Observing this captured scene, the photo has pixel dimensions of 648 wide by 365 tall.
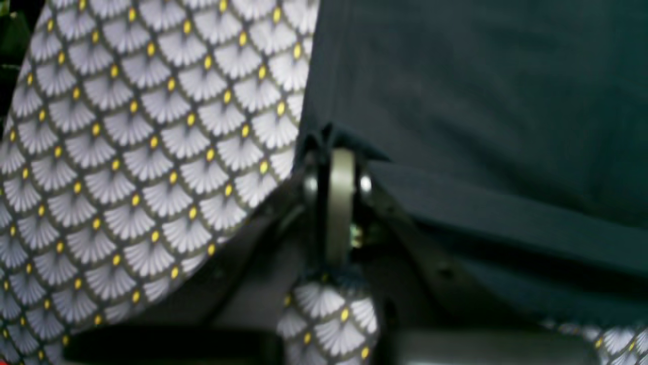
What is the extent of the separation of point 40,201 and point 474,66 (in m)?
0.307

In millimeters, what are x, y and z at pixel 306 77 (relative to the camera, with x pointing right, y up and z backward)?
(-15, 73, -186)

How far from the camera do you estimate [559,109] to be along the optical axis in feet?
0.589

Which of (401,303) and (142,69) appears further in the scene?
(142,69)

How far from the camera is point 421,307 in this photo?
61 millimetres

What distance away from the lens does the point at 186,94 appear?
0.188m

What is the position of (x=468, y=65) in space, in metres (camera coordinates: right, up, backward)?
(0.093, 0.080, -0.182)

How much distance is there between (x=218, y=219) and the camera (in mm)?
183

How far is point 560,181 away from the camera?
0.574 feet

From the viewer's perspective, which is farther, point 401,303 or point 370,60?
point 370,60

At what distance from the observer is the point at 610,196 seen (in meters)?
0.173

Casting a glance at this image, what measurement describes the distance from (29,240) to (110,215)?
59 mm

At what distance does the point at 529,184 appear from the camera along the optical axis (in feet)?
0.576

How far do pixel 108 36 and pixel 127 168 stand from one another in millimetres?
95

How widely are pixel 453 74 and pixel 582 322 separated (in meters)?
0.177

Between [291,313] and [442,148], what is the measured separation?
0.145 m

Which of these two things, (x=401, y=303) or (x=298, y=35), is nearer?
(x=401, y=303)

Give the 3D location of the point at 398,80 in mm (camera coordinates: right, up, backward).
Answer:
(46, 69, -183)

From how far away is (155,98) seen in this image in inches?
7.39

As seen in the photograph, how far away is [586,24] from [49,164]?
0.387 metres

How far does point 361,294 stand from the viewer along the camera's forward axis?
180 mm
